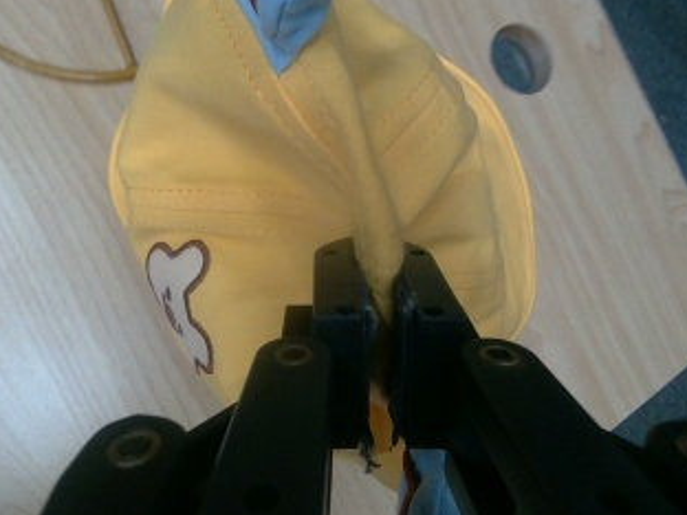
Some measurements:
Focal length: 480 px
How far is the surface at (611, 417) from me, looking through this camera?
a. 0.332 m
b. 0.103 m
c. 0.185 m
a
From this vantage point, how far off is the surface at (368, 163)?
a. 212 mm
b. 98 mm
b
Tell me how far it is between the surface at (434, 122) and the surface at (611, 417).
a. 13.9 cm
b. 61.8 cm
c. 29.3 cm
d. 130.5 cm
c
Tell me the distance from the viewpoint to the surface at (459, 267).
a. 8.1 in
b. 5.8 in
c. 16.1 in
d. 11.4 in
b
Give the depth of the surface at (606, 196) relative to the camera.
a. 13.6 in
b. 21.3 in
a
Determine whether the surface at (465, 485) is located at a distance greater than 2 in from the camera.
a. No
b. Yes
b
